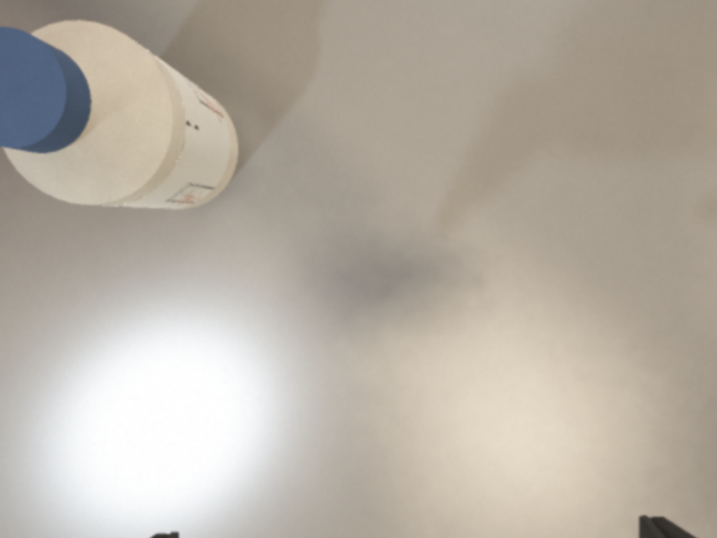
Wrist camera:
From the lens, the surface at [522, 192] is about 0.272 m away.
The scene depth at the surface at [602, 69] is 0.266 m.
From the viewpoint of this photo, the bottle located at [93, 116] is 0.169 m away.
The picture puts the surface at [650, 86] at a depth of 0.265 m.
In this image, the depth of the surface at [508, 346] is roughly 0.279 m.
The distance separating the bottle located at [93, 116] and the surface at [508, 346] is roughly 0.204 m.
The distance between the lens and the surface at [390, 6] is 0.267 m.
